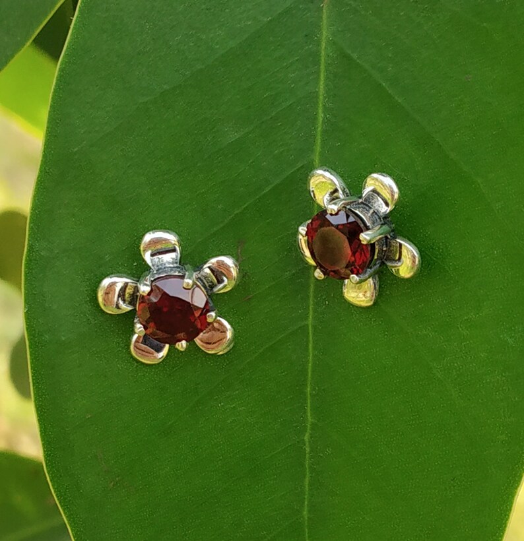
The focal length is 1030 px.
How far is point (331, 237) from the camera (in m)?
0.083
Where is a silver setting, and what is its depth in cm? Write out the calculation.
Location: (171, 266)
Edge pixels: (99, 284), (230, 325)
Size in the image = √((230 − 99)² + (325 − 284)²) = 137 px
True size ≈ 1.1 cm
Depth = focal length × true size ÷ size in the image = 1030 × 1.1 ÷ 137 = 8.3 cm
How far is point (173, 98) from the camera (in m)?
0.083
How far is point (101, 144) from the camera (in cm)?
8.2
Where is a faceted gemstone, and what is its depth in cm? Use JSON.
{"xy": [173, 310], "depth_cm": 8.8}
